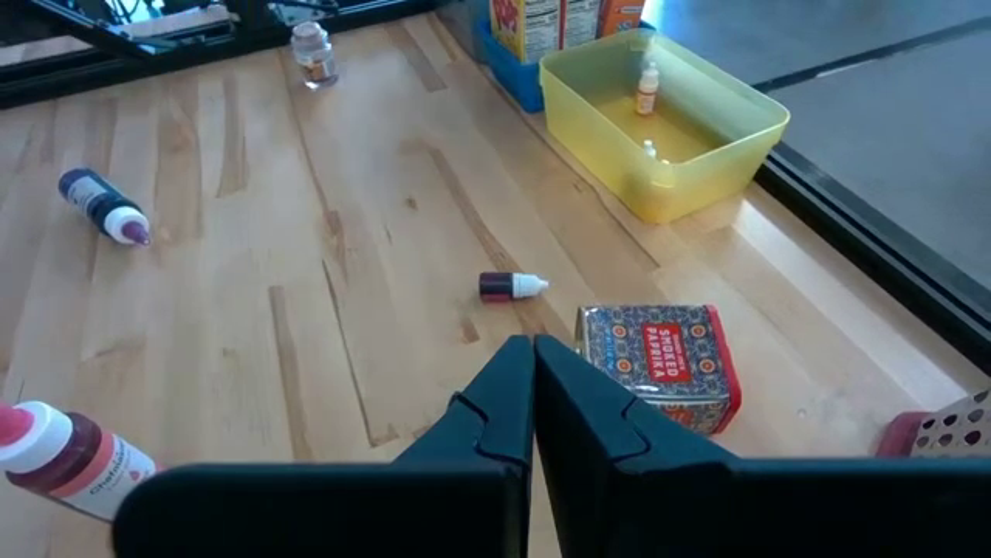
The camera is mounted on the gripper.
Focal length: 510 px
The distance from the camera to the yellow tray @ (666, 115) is 48.9 centimetres.
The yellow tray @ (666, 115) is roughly 20.6 centimetres across.
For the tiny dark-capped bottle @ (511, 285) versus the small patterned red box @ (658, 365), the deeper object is the tiny dark-capped bottle.
